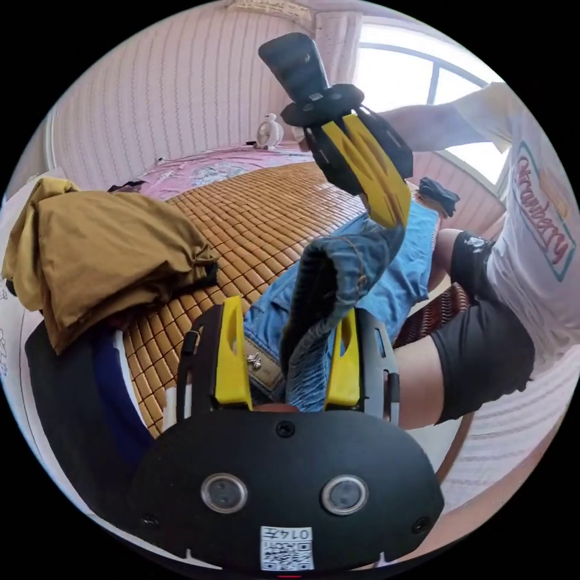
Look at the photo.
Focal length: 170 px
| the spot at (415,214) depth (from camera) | 53.2 centimeters |
